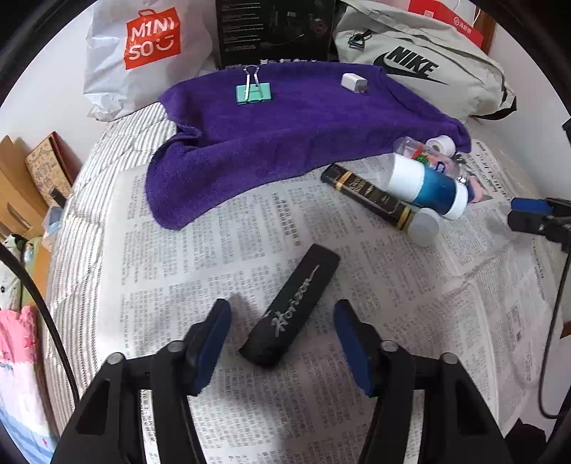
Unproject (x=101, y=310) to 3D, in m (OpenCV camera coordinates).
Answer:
(-0.131, 0.045, 0.114)

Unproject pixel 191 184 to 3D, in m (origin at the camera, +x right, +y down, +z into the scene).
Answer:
(-0.062, -0.043, 0.136)

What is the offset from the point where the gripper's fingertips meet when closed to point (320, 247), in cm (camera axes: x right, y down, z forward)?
(2.4, -3.5, 0.3)

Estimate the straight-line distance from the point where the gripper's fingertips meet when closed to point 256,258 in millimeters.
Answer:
33

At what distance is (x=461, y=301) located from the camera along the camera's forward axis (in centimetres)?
11.4

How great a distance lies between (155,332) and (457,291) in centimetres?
20.7

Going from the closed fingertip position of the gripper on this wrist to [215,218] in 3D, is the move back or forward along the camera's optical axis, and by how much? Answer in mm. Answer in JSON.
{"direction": "forward", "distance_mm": 21}

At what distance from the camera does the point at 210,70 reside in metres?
0.279

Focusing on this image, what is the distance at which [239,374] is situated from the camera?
0.101 m

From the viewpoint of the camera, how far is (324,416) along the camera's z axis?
3.48 inches

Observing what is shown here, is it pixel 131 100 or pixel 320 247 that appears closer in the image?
pixel 320 247

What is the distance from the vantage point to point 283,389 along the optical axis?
0.097 m

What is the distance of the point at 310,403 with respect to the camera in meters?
0.093

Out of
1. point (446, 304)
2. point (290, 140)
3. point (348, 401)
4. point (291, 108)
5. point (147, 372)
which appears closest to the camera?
point (147, 372)

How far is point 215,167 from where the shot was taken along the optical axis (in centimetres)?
13.9

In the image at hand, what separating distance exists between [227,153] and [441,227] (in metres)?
0.182

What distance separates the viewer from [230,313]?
0.112 meters

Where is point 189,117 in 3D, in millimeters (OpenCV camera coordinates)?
(-95, -133, 181)

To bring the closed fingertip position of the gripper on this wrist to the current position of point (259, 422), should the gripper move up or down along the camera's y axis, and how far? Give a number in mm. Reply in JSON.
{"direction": "down", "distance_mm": 55}

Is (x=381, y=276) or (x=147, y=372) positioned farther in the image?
(x=381, y=276)

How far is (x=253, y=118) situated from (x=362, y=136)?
0.119m

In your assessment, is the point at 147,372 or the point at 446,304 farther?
the point at 446,304

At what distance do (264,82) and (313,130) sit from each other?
0.188m

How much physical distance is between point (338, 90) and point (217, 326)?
337mm

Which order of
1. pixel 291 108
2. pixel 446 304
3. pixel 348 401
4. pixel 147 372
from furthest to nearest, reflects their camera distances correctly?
pixel 291 108, pixel 446 304, pixel 348 401, pixel 147 372

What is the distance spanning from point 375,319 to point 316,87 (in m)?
0.314

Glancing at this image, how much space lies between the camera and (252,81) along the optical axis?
0.729 feet
